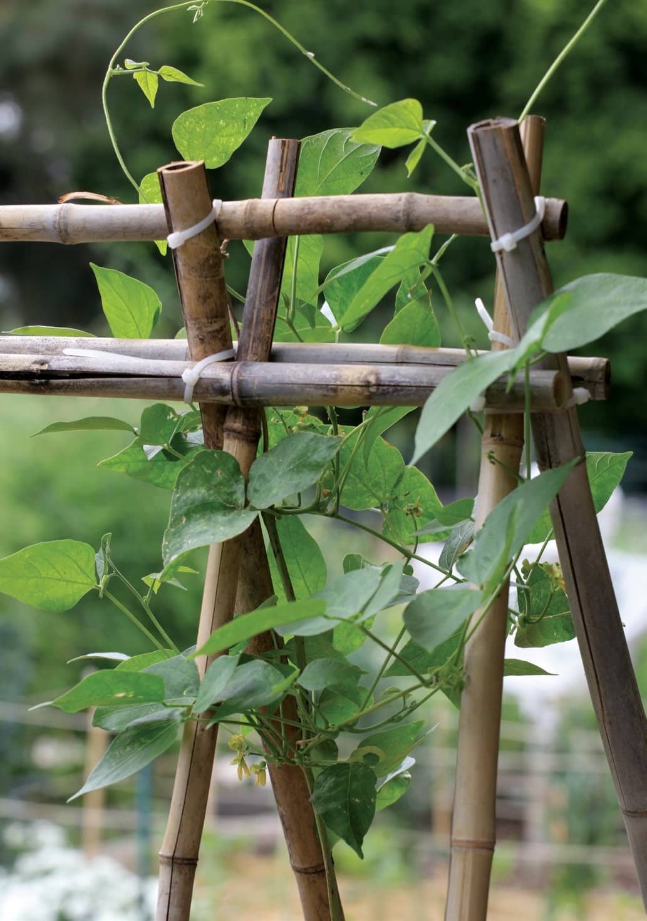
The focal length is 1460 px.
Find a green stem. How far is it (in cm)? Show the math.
Pixel: (134, 620)
Edges: (103, 590), (165, 651)
Size in the image = √((165 − 103)² + (651 − 590)²) = 87 px
True size ≈ 5.4 cm
Depth = focal length × true size ÷ size in the image = 1460 × 5.4 ÷ 87 = 90.6 cm
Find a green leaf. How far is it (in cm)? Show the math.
Pixel: (260, 623)
Edges: (195, 653), (324, 601)
Size in the image = √((324 − 195)² + (653 − 601)²) = 139 px
True size ≈ 6.5 cm
Depth = focal length × true size ÷ size in the image = 1460 × 6.5 ÷ 139 = 68.3 cm
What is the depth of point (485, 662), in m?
0.765
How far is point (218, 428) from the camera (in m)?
0.824
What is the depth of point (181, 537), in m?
0.761
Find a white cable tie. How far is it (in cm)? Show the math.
Pixel: (522, 231)
Edges: (492, 252), (545, 205)
Size in the image = √((545 − 492)² + (252 − 205)²) = 71 px
True size ≈ 3.5 cm
Depth = focal length × true size ÷ size in the image = 1460 × 3.5 ÷ 71 = 72.0 cm
